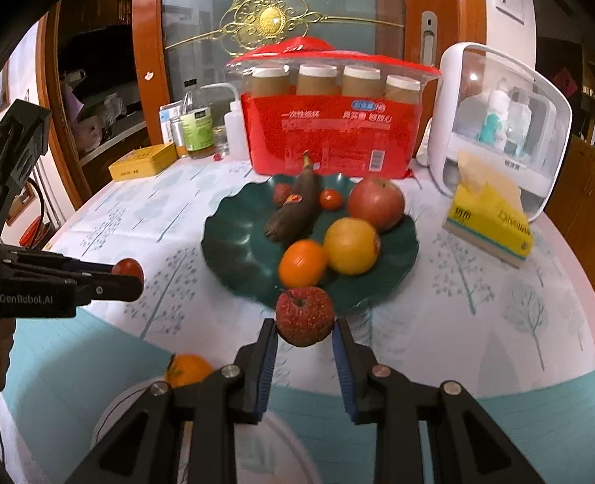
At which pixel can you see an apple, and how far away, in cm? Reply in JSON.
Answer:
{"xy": [376, 204], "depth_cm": 24.5}

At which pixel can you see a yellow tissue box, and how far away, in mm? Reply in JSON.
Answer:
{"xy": [490, 224], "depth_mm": 236}

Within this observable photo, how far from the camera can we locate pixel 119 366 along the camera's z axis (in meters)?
0.158

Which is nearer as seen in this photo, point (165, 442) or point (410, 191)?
point (165, 442)

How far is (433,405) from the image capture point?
5.7 centimetres

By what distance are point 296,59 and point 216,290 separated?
33.3 cm

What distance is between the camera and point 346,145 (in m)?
0.355

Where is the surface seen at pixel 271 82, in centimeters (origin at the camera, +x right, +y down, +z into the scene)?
(-3.8, -23.2, 29.0)

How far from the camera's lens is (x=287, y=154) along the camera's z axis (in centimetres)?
37.5

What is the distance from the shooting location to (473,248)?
0.854ft

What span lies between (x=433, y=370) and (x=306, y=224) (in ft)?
0.649

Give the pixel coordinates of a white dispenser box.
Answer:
[500, 122]

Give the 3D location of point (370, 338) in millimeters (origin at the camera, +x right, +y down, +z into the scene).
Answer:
(62, 80, 184)

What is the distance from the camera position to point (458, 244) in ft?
0.876

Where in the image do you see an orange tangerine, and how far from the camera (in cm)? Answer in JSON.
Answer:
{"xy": [302, 263], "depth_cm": 19.7}

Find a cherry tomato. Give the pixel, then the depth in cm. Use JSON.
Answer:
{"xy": [330, 198], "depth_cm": 30.4}

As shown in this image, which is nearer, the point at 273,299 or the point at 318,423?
the point at 318,423

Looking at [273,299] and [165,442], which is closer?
[165,442]

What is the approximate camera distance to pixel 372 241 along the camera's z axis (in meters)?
0.208

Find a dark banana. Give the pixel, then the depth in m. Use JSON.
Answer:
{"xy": [293, 213], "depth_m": 0.249}

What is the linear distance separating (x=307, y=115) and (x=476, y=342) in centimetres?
35.5

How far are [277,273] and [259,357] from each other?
0.149m

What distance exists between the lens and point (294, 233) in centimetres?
24.2
